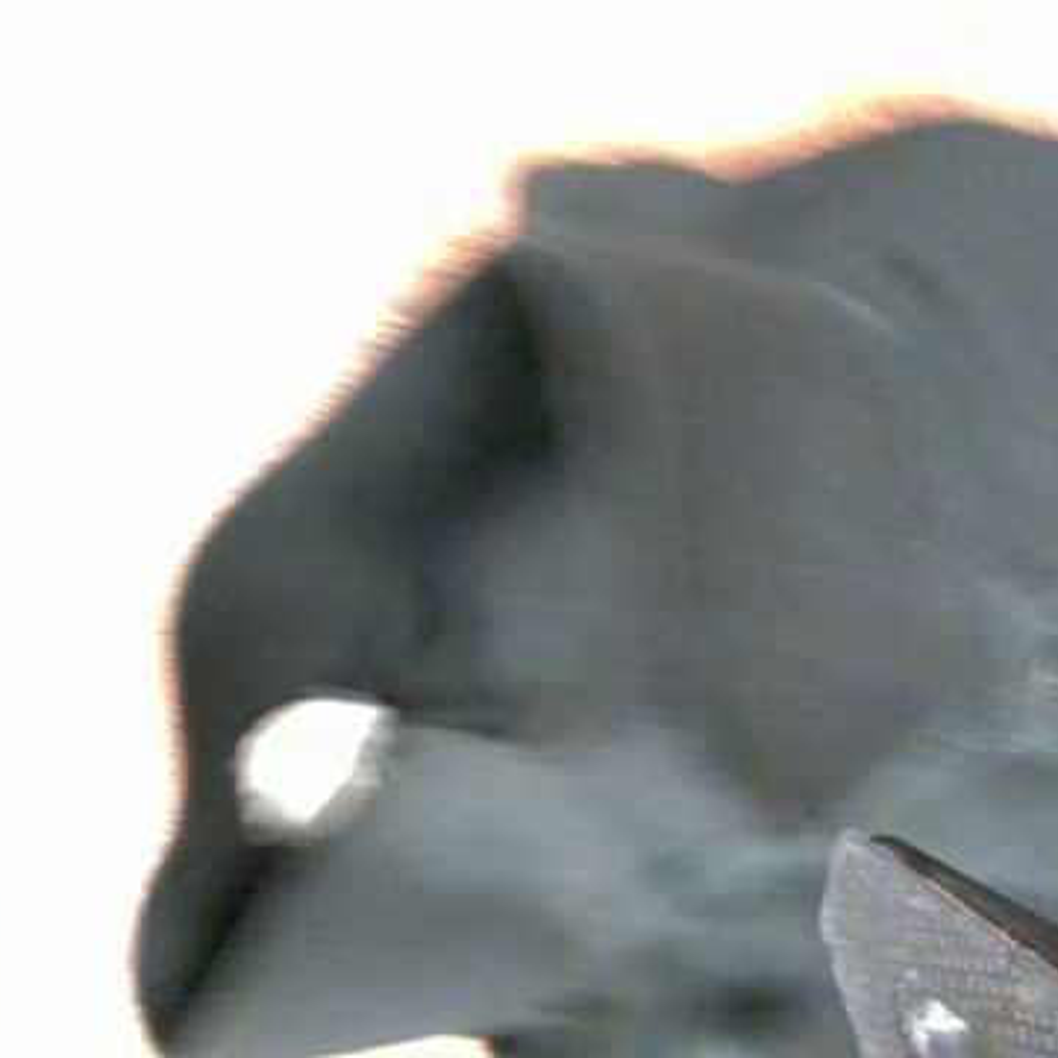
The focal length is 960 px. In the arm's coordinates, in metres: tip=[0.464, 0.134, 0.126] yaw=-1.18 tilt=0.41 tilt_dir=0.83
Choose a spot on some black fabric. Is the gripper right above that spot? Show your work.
Black fabric: at (727, 527)
Spot straight below the gripper: (517, 640)
Error right in the picture ≈ 0.047 m
Error up in the picture ≈ 0.027 m
Picture right, in the arm's axes = (cos(yaw), sin(yaw)) = (cos(-1.18), sin(-1.18)) = (0.381, -0.925)
Picture up, in the arm's axes = (-sin(yaw), cos(yaw)) = (0.925, 0.381)
Move = error right * picture right + error up * picture up = 0.047 * (0.381, -0.925) + 0.027 * (0.925, 0.381) = (0.043, -0.033) m
Goal = tip + move = (0.464, 0.134) + (0.043, -0.033) = (0.507, 0.101) m
Length of the move = sqrt(0.043^2 + (-0.033)^2) = 0.054 m
Lined up (within 0.02 m)? 0.054 >= 0.02, so no
